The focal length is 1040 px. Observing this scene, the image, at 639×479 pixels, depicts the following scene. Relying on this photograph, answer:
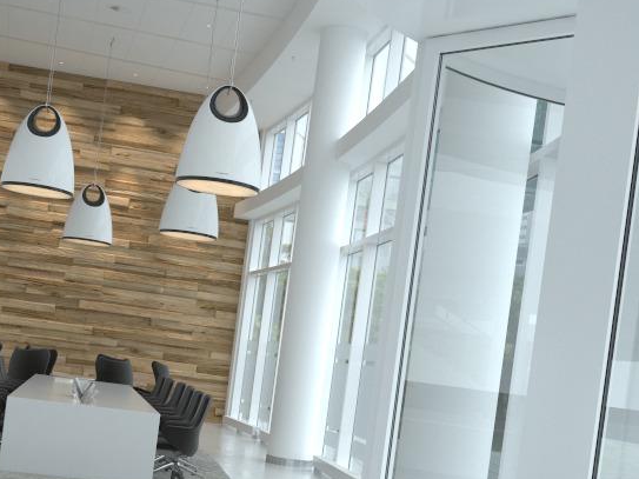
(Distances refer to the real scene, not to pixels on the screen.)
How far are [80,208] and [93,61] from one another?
3.68m

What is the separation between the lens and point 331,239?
577 inches

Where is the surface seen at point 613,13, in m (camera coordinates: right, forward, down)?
(0.64, 2.40, -0.49)

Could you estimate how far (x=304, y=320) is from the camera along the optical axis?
14463mm

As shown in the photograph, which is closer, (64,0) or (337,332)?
(337,332)

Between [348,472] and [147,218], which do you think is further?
[147,218]

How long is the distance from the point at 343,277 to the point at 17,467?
6.73 m

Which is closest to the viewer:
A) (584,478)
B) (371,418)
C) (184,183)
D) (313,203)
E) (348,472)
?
(584,478)

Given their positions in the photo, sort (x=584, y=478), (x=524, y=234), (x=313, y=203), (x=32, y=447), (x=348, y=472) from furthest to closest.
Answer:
(x=313, y=203)
(x=348, y=472)
(x=32, y=447)
(x=524, y=234)
(x=584, y=478)

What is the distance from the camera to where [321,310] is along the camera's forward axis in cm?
1454

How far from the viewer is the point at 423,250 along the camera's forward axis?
5310 millimetres

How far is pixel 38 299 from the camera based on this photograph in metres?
21.0

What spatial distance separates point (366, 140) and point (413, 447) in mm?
8487

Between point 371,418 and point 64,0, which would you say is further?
point 64,0

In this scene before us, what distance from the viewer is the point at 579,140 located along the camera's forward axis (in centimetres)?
239

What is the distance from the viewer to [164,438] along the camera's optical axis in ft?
34.3

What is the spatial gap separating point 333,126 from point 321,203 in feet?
3.51

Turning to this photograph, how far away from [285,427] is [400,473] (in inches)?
366

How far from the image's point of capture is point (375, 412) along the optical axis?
17.5ft

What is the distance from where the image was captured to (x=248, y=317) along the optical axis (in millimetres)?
21485

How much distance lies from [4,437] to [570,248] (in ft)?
28.1

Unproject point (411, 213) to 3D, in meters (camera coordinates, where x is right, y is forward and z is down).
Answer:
(0.46, 5.35, -0.13)

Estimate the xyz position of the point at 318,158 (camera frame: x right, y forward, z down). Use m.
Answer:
(-0.02, 14.77, -1.11)
